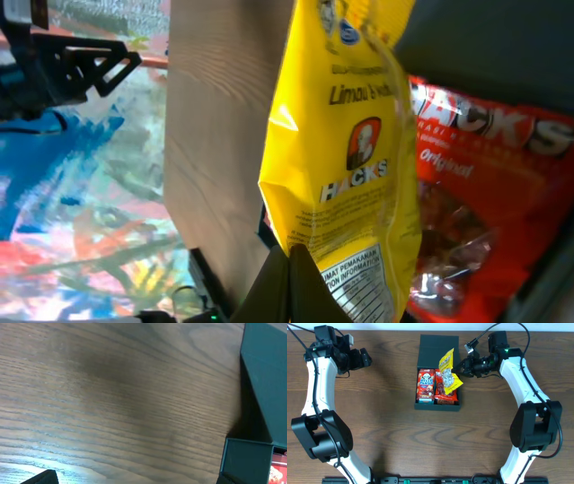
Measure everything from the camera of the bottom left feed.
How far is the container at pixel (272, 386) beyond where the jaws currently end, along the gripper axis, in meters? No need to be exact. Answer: 0.23 meters
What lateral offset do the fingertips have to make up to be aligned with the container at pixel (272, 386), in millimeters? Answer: right 244 millimeters
